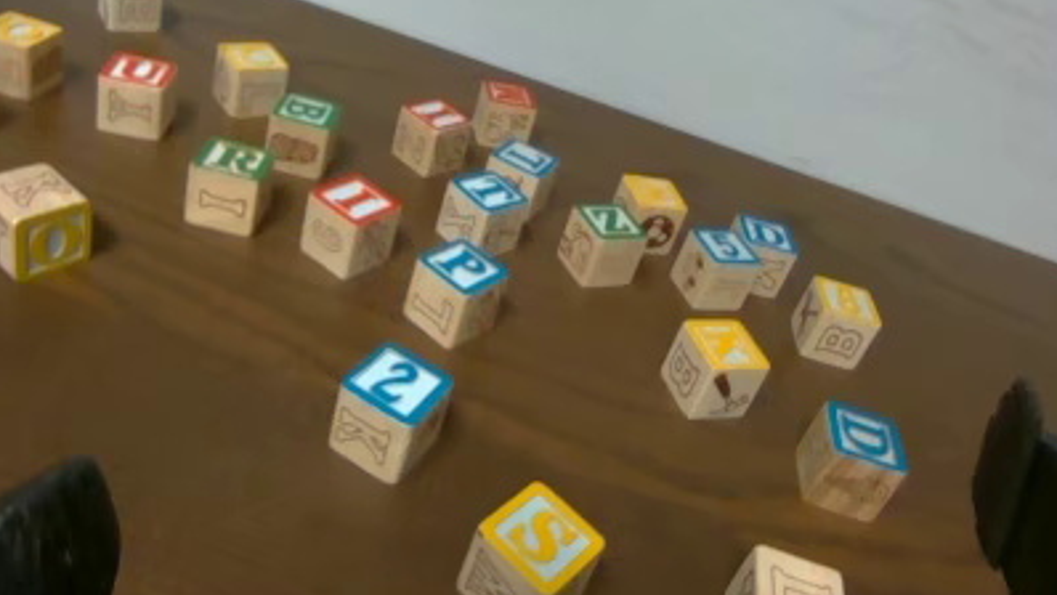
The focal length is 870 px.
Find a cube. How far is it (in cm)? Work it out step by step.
Location: (27, 205)
Edge pixels: (17, 168), (45, 271)
Apparent size = sqrt((45 - 17)^2 + (271 - 168)^2) = 107 px
Actual size: about 4.0 cm
Depth = focal length * actual size / apparent size = 870 * 4.0 / 107 = 32.5 cm
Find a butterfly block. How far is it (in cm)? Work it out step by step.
Location: (853, 466)
Edge pixels: (799, 444), (900, 478)
Apparent size = sqrt((900 - 799)^2 + (478 - 444)^2) = 107 px
Actual size: about 4.0 cm
Depth = focal length * actual size / apparent size = 870 * 4.0 / 107 = 32.5 cm
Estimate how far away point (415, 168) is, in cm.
46.8
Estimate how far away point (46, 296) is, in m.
0.323
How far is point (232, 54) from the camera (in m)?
0.457
